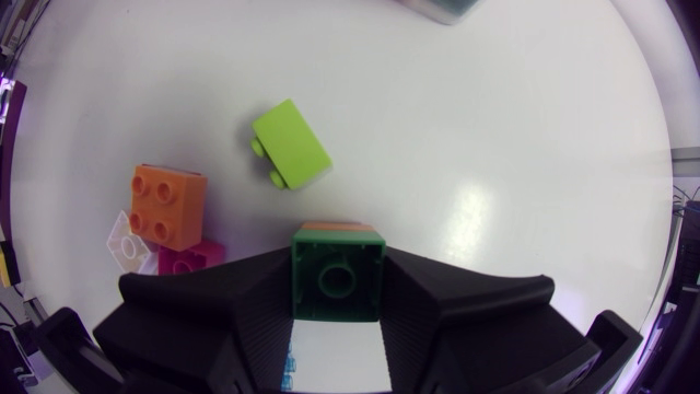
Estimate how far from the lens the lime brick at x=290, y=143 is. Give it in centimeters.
I'd say 9.1 cm.
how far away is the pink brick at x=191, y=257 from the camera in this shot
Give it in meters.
0.104 m.
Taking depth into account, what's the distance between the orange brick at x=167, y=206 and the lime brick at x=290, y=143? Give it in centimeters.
Looks like 5.7 cm.
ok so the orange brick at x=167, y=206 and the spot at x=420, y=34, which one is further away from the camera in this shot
The spot at x=420, y=34 lies farther out.
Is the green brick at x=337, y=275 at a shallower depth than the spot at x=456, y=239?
Yes
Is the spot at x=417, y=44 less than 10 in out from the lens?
Yes
